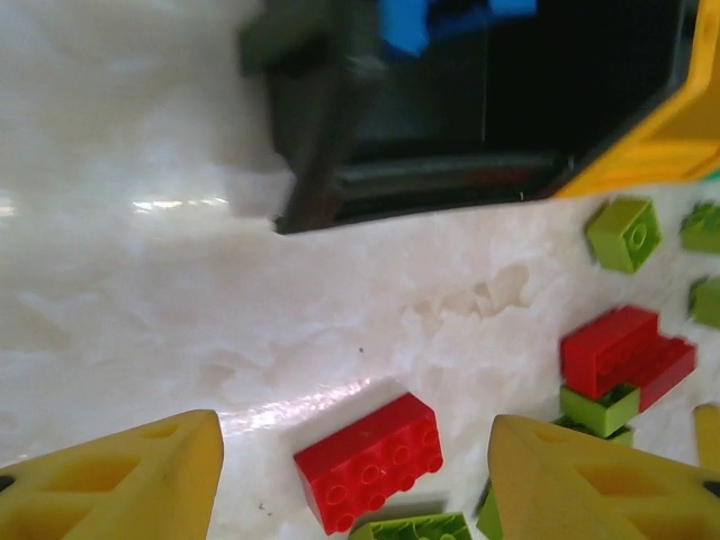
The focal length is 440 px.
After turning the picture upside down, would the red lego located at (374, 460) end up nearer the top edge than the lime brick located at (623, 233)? yes
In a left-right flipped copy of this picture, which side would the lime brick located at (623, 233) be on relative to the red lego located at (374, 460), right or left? left
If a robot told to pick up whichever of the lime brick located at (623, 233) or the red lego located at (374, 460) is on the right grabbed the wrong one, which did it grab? the red lego
